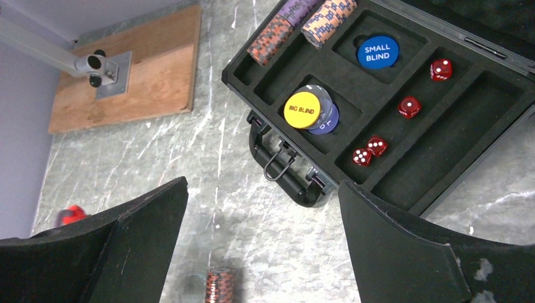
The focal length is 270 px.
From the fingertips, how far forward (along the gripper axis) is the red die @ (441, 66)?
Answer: I'd say 0.181m.
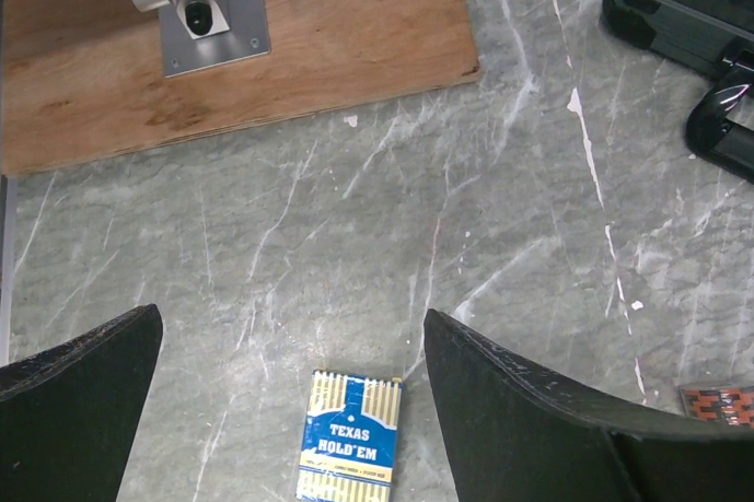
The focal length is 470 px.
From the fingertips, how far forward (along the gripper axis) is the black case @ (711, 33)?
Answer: I'd say 0.248m.
